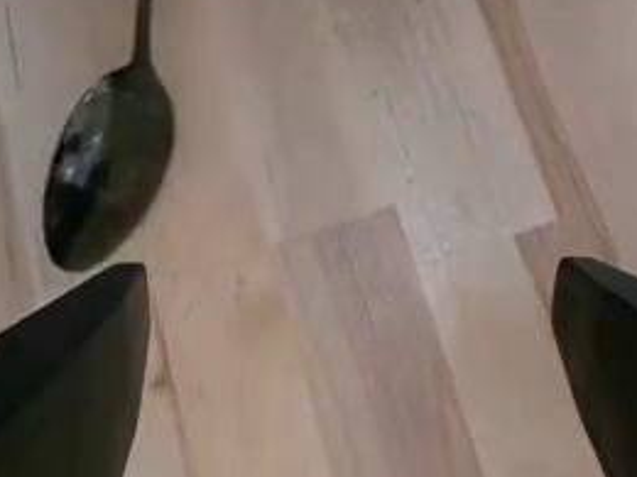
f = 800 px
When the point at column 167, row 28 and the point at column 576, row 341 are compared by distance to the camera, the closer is the point at column 576, row 341.
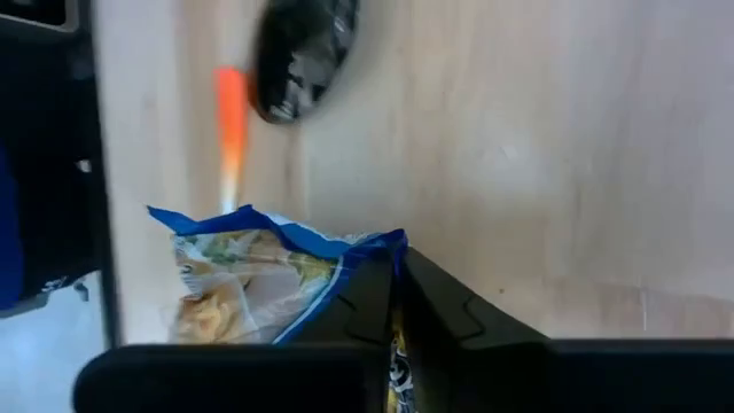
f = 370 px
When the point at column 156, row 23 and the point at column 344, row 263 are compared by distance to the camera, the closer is the point at column 344, row 263.
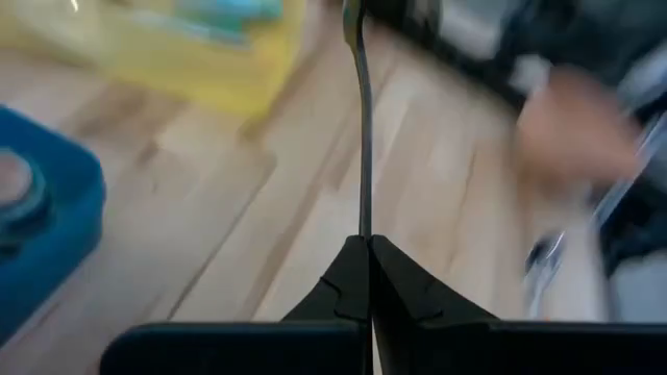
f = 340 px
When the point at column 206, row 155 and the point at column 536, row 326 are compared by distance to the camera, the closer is the point at column 536, row 326.
